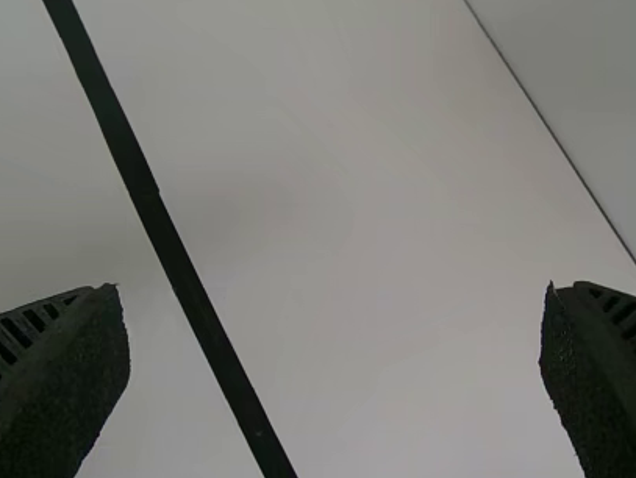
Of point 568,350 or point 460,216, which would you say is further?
point 460,216

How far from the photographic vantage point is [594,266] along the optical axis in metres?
0.452

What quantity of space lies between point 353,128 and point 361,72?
0.052m

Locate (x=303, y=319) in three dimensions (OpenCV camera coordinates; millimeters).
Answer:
(-9, 55, 418)

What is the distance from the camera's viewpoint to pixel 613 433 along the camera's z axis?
7.9 centimetres

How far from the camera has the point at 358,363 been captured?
16.15 inches

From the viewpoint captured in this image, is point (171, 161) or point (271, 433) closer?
point (271, 433)

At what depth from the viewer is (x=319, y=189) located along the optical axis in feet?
1.488

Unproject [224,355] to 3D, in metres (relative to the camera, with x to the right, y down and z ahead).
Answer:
(-0.060, 0.076, 0.405)

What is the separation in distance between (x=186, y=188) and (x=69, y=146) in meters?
0.086

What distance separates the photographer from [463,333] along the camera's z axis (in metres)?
0.424

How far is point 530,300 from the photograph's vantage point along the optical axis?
1.435 feet

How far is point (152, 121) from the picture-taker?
18.16 inches

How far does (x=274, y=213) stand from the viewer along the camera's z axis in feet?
1.456

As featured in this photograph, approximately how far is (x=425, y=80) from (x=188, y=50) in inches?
7.37

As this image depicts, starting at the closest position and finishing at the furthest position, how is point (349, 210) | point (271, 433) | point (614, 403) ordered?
point (614, 403) → point (271, 433) → point (349, 210)

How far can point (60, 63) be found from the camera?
47.1 centimetres

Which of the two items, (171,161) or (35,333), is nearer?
(35,333)

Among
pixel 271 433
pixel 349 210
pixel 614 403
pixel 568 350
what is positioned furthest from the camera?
pixel 349 210

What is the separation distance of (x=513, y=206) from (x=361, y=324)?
0.153m

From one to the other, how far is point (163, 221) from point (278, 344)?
0.117 meters

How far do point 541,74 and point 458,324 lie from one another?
21.6 cm

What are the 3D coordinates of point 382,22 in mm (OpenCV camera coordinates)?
(54, -180, 514)
